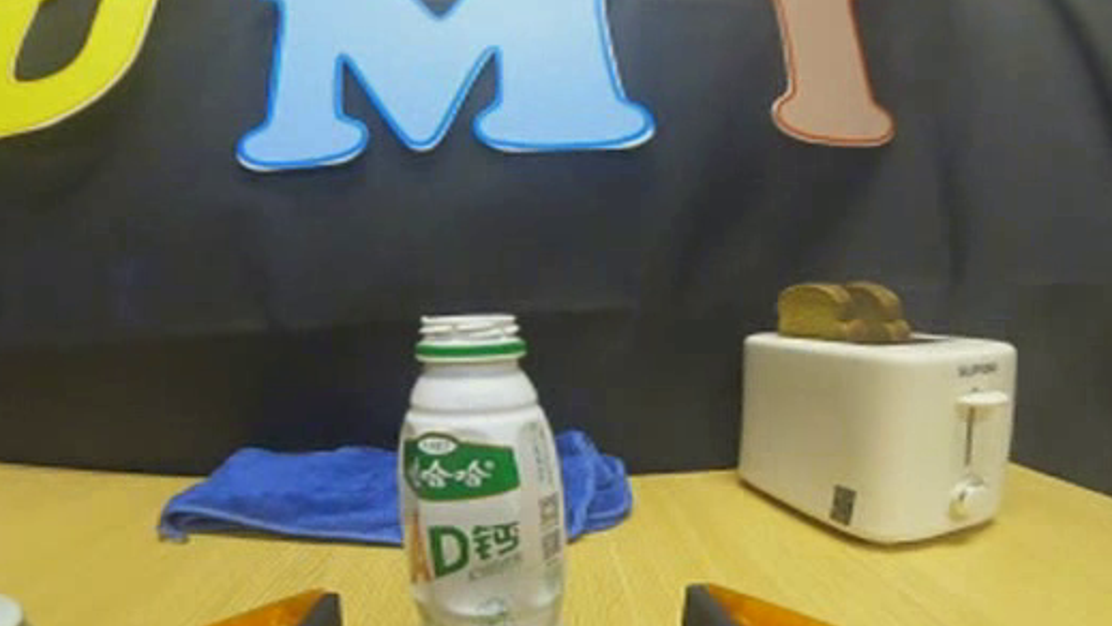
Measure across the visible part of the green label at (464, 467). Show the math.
Actual span ≈ 4.3 cm
Edge pixels: (403, 467), (515, 467)
Span in the image = 515 - 403 = 112 px
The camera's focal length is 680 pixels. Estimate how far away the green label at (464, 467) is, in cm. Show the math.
Depth = focal length · actual span / span in the image = 680 · 4.3 / 112 = 26.1 cm
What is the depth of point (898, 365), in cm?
38.9
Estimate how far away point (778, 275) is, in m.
0.648
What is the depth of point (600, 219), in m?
0.623
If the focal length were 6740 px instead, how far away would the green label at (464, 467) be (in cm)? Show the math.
Depth = focal length · actual span / span in the image = 6740 · 4.3 / 112 = 258.8 cm
